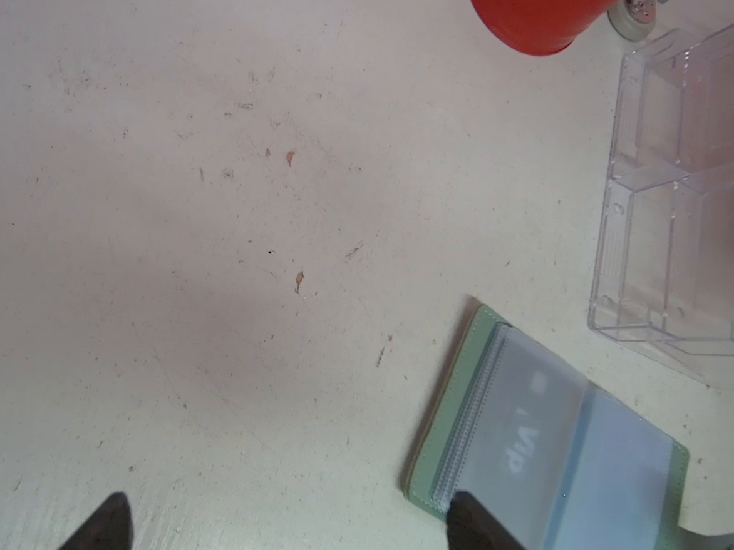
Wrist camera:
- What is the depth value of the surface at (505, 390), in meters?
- 0.24 m
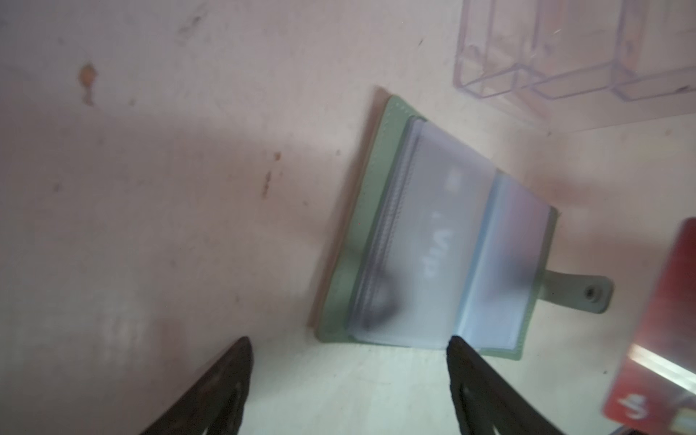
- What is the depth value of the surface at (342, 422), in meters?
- 0.12 m
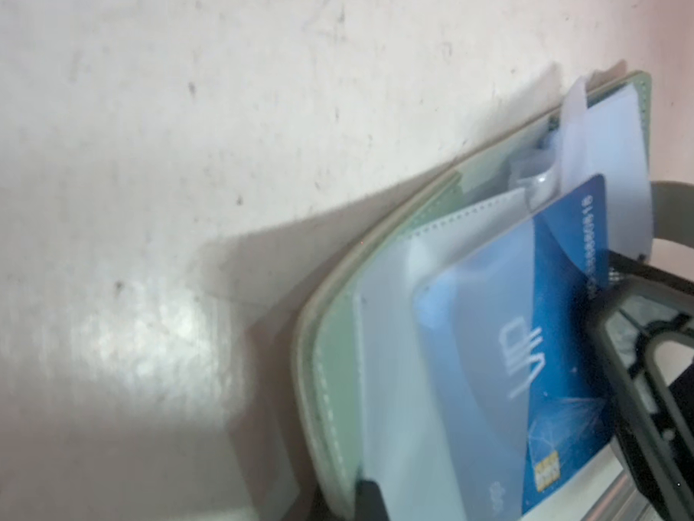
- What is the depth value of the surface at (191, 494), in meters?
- 0.08 m
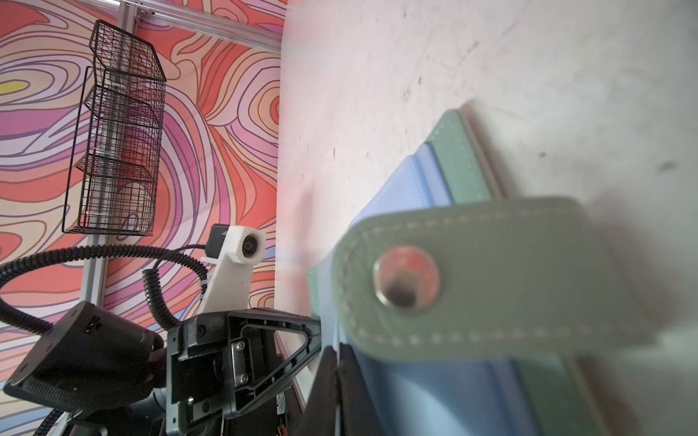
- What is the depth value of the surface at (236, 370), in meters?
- 0.18 m
